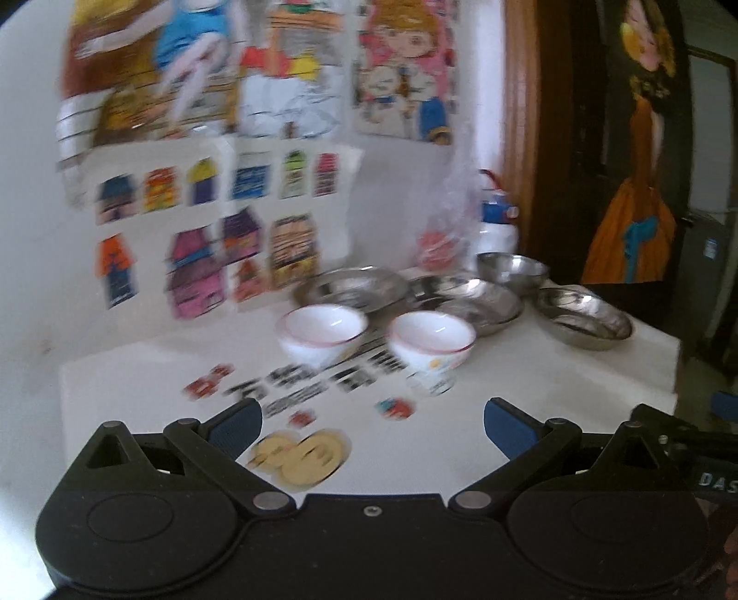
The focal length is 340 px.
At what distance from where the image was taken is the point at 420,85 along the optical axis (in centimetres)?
50.4

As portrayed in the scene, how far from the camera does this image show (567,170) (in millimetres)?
699

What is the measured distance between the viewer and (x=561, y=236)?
77.4cm

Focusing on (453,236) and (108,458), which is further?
(453,236)

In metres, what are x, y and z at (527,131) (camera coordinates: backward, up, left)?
(-0.561, 0.371, -0.311)

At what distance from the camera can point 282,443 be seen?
245 millimetres

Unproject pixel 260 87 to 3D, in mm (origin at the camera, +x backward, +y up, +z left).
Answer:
(-343, 288, 138)

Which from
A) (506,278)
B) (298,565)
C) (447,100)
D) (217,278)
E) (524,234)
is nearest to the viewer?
(298,565)

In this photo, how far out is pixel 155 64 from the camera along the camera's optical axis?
0.801 ft

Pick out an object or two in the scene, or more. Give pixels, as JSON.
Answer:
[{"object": "steel bowl", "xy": [512, 272]}]

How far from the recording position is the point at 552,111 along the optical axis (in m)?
0.573

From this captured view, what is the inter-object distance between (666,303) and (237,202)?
1635 millimetres

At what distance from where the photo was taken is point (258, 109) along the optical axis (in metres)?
0.356

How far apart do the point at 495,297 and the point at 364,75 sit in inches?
15.35

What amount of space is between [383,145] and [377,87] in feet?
0.325

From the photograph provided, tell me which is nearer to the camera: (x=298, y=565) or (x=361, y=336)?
(x=298, y=565)

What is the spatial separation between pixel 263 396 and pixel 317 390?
0.050 metres

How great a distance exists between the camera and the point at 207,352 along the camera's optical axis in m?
0.348
